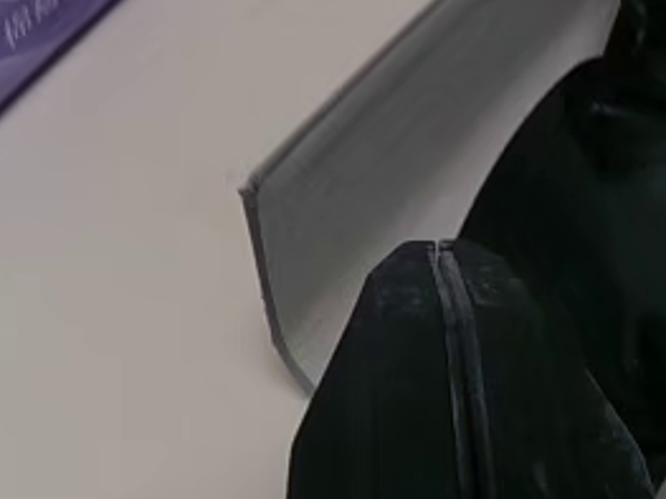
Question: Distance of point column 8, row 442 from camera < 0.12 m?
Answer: nope

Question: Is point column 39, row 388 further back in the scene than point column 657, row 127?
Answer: yep

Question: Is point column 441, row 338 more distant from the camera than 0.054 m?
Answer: yep

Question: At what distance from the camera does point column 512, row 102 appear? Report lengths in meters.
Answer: 0.19

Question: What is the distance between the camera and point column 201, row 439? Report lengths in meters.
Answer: 0.17

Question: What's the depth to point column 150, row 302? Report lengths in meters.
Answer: 0.19

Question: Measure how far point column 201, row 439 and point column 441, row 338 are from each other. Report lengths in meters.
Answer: 0.09

